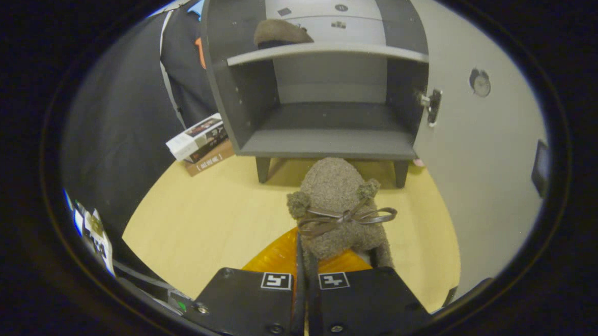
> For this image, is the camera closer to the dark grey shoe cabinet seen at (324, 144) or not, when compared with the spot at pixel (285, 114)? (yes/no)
Yes
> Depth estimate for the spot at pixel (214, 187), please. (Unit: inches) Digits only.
16.5
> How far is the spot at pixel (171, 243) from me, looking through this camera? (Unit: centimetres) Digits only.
26.6
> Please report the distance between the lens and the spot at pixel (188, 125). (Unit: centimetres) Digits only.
86.5
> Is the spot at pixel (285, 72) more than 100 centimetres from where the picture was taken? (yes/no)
No
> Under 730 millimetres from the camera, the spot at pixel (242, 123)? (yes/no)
Yes
